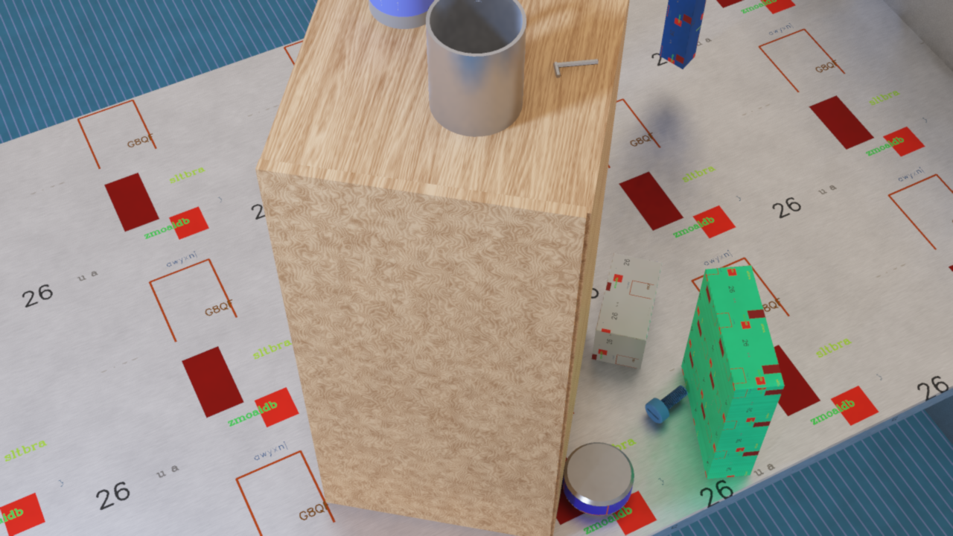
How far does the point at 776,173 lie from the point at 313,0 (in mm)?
1509

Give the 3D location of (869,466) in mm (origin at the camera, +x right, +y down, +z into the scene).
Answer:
(710, 358, 2386)

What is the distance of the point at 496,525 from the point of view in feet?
5.138

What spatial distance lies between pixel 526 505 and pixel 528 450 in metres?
0.134

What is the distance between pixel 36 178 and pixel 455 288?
0.956 meters

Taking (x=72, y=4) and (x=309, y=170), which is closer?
(x=309, y=170)

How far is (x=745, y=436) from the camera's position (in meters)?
1.538

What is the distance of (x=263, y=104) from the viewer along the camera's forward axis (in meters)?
1.978

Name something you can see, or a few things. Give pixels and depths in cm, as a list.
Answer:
- bolt (664, 404): 164.9 cm
- box (730, 372): 145.7 cm

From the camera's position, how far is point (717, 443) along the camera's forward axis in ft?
5.082

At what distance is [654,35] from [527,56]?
0.947 meters

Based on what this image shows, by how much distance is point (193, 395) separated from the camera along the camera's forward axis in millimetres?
1689

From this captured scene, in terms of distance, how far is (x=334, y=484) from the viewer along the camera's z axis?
1557 mm

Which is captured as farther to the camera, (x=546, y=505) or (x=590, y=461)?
(x=590, y=461)

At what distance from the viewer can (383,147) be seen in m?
1.102

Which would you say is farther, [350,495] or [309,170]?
[350,495]

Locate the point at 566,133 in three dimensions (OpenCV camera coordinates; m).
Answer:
(0.076, -0.113, 1.111)

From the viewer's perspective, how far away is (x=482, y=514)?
154.8 centimetres
